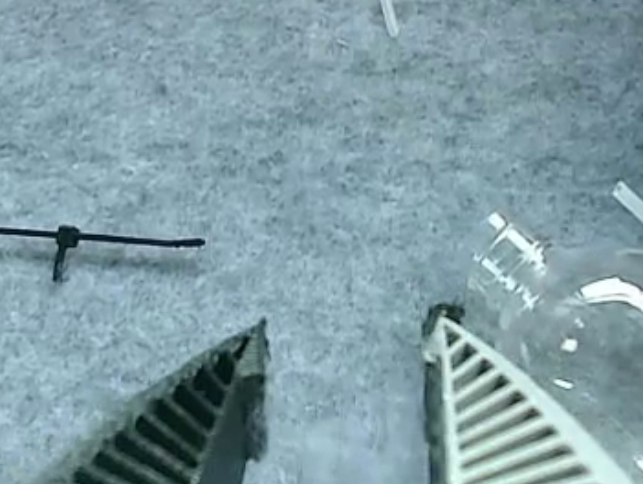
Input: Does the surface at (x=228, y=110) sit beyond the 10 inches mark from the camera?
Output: nope
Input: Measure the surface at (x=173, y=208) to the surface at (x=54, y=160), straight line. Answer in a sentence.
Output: In the real scene, the surface at (x=173, y=208) and the surface at (x=54, y=160) are separated by 1.5 inches, point to point.
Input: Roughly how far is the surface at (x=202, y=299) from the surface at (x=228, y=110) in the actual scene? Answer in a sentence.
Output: Measured in 3D, the distance from the surface at (x=202, y=299) to the surface at (x=228, y=110) is 2.2 inches.
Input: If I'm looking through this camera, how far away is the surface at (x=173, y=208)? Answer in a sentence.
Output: From where the picture was taken, the surface at (x=173, y=208) is about 8.1 inches away.
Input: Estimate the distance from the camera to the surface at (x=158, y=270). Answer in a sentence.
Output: The distance between the lens and the surface at (x=158, y=270) is 7.8 inches.
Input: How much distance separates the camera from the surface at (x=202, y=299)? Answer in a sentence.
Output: Measured from the camera, the surface at (x=202, y=299) is 7.6 inches away.
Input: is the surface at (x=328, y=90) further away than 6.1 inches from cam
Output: yep
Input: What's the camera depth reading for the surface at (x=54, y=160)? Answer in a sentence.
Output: From where the picture was taken, the surface at (x=54, y=160) is about 8.5 inches away.
